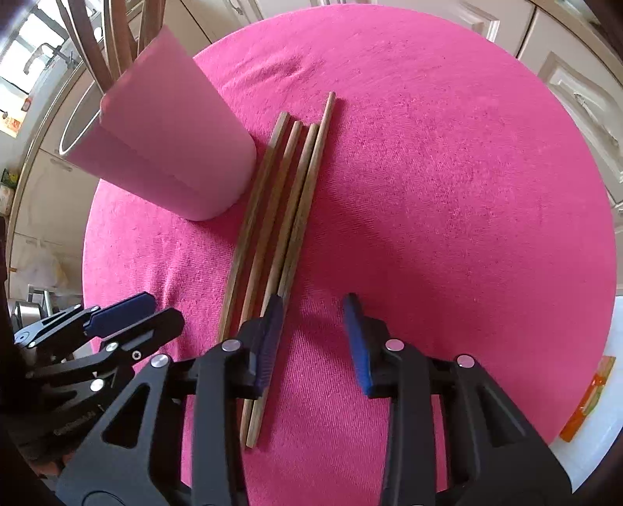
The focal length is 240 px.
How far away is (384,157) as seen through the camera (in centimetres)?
13.4

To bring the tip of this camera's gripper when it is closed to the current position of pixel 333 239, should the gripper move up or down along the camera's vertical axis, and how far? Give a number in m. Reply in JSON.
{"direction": "up", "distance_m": 0.037}

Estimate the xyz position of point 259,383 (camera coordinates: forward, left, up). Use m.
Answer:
(0.070, 0.018, -0.049)

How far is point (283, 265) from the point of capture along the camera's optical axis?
5.18 inches

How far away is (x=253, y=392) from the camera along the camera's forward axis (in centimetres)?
6.8

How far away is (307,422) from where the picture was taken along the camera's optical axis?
11.3cm

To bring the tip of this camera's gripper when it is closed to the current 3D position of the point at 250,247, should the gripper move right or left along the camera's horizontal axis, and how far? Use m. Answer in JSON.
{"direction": "left", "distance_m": 0.038}

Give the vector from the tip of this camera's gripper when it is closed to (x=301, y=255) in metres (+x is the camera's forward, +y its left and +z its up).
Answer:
(0.004, 0.008, 0.028)

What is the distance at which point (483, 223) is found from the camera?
11.4cm

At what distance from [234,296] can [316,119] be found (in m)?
0.125

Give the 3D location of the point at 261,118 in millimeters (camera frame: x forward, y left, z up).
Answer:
(159, 38, 89)

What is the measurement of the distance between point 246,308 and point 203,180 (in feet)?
0.245

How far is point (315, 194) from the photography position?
0.138 meters

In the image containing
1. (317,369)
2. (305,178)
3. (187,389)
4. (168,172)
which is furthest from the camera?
(305,178)

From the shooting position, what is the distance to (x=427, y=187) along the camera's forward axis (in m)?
0.125

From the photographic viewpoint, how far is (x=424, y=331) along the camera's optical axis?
0.111 metres

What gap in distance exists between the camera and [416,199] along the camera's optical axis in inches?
4.93

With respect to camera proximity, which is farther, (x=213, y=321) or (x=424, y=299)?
(x=213, y=321)

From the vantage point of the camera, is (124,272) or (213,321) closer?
(213,321)

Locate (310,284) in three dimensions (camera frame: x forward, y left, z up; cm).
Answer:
(12.9, 0.2, -2.4)

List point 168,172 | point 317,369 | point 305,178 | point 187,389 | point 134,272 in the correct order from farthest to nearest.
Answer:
point 134,272 → point 305,178 → point 317,369 → point 168,172 → point 187,389

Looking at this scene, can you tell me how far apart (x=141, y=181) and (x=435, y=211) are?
15.4 centimetres

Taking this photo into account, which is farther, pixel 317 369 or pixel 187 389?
pixel 317 369

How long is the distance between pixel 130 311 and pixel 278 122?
0.166m

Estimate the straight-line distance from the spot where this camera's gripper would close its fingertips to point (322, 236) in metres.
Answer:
0.039

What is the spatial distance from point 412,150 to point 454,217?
0.048 metres
